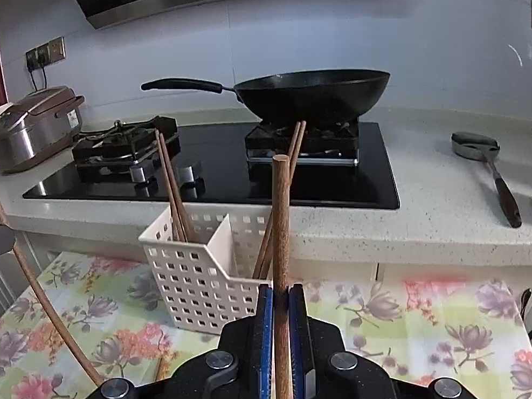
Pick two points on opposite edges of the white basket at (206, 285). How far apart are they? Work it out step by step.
Physical size ≈ 15.9 cm
Edge pixels: (201, 331), (205, 204)
Size in pixels = √((205 − 201)² + (331 − 204)²) = 127 px
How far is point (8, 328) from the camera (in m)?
0.390
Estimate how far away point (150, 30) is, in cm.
87.8
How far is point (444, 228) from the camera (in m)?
0.400
